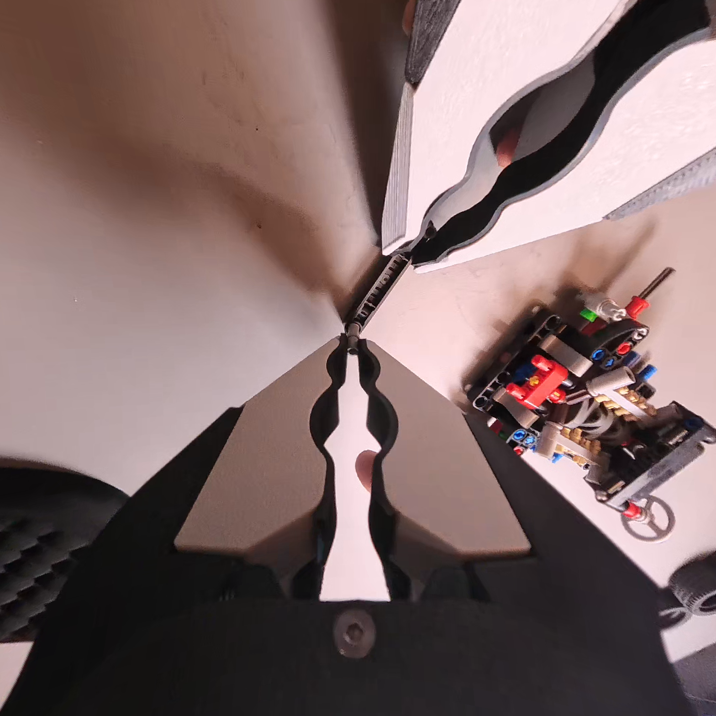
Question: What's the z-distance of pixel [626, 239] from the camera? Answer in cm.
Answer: 16.2 cm

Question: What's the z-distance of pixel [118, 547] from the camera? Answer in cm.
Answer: 6.2 cm

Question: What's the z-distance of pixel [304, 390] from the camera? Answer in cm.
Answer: 10.3 cm

